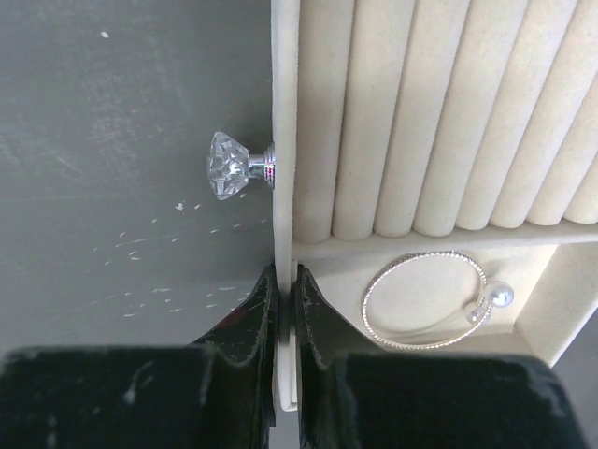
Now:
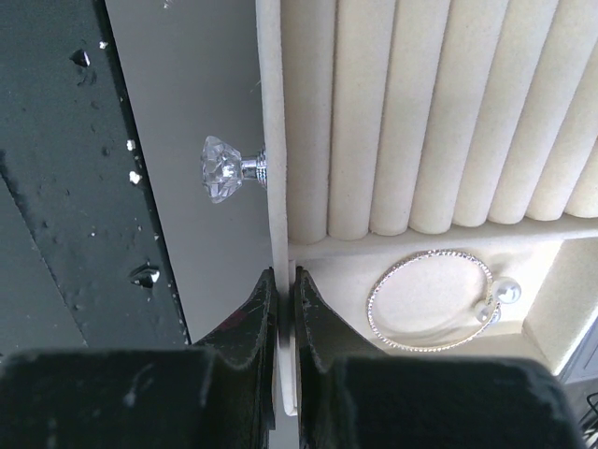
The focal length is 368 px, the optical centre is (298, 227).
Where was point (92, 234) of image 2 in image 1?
out of view
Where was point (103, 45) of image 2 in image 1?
out of view
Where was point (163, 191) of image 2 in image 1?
out of view
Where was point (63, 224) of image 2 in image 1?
out of view
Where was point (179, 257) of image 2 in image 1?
out of view
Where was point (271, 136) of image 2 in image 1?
moved
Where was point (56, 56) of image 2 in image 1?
out of view
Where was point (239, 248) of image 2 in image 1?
out of view
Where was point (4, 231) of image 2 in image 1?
out of view
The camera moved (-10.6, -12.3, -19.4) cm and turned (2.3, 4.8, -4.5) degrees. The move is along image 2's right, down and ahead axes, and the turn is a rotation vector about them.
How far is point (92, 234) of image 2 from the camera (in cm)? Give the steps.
In image 1: out of view, so can't triangulate
Depth by eye ≈ 19.8 cm
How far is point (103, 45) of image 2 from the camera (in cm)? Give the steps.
In image 1: out of view, so can't triangulate
Depth by eye ≈ 15.2 cm
